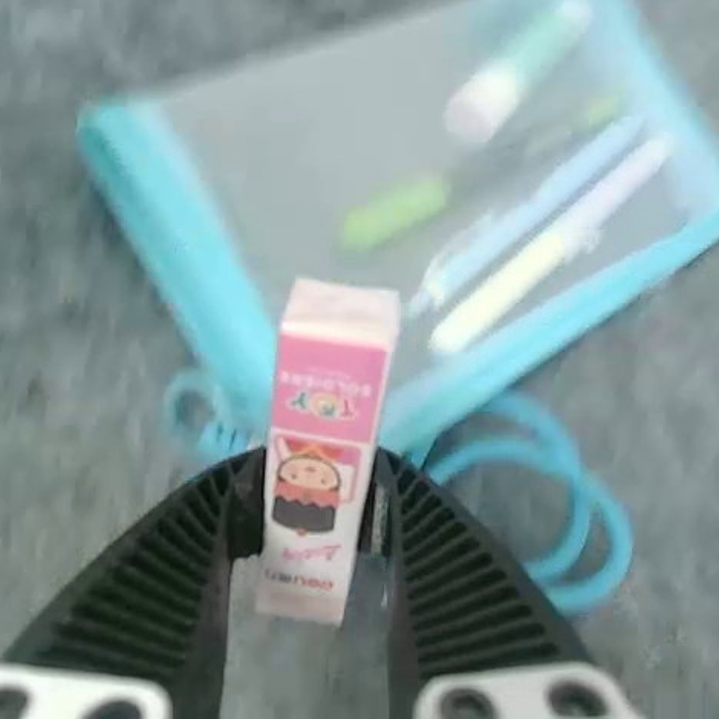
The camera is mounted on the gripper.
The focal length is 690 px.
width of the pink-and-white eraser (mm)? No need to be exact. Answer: approx. 17mm
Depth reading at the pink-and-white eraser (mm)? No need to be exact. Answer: approx. 104mm
